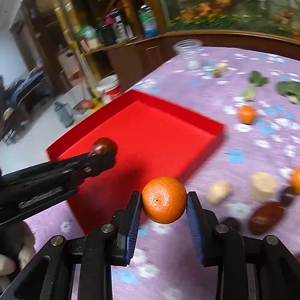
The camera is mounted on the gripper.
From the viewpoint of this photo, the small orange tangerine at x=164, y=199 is 10.6 centimeters away.
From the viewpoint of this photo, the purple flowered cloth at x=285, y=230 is 14.1 centimeters away.
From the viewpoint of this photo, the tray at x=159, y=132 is 29.6 centimeters away.
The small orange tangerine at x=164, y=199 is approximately 3.0 centimeters in width.
